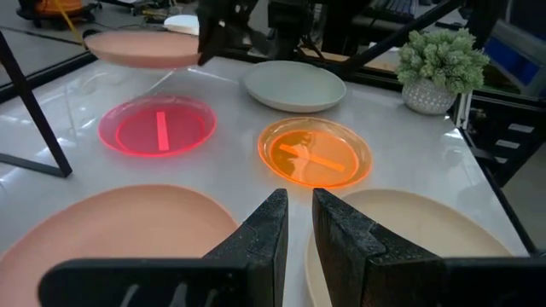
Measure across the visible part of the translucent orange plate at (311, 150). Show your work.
Real size ≈ 15.7 cm
Opposite edges: (259, 146), (371, 158)
Apparent size = sqrt((371 - 259)^2 + (158 - 146)^2) = 113 px
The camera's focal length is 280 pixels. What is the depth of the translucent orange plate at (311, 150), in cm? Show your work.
Depth = focal length * real size / apparent size = 280 * 15.7 / 113 = 38.9 cm
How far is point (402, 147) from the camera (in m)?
0.434
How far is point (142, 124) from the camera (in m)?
0.404
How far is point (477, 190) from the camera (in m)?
0.369
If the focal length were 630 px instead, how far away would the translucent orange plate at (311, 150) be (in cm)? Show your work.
Depth = focal length * real size / apparent size = 630 * 15.7 / 113 = 87.5 cm
